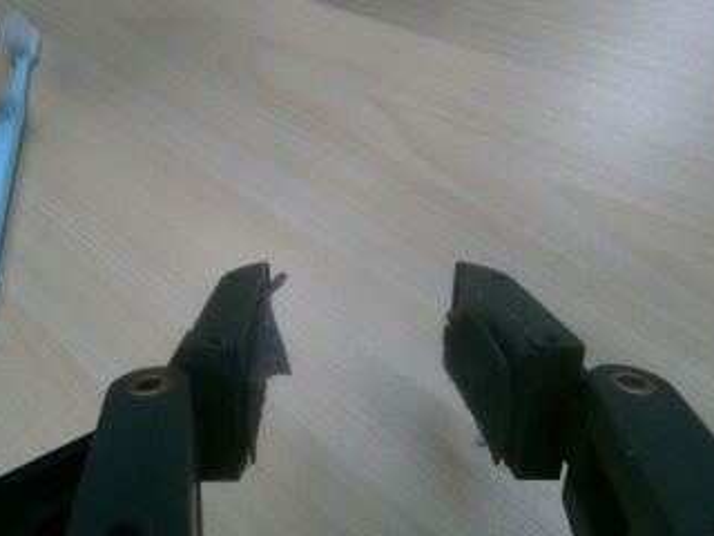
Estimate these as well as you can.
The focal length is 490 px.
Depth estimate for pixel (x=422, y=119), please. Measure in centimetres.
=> 19.6cm.
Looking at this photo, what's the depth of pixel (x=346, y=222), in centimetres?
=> Looks like 17.1cm.
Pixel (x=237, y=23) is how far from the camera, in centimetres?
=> Approximately 24.3cm.
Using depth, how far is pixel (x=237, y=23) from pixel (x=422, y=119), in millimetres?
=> My estimate is 119mm.
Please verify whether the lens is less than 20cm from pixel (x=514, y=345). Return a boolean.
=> true
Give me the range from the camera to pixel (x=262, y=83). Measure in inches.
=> I'd estimate 8.5in.
